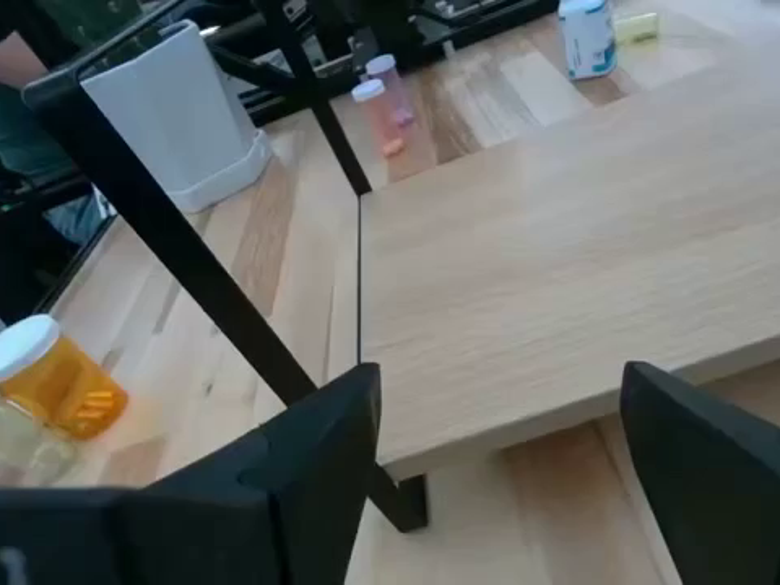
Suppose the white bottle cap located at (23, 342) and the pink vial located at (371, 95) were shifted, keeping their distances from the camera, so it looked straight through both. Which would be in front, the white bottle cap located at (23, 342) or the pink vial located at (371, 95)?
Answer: the white bottle cap
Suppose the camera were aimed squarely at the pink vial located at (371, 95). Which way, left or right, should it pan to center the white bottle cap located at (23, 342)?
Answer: left
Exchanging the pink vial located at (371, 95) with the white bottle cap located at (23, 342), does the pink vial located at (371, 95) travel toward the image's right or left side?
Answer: left
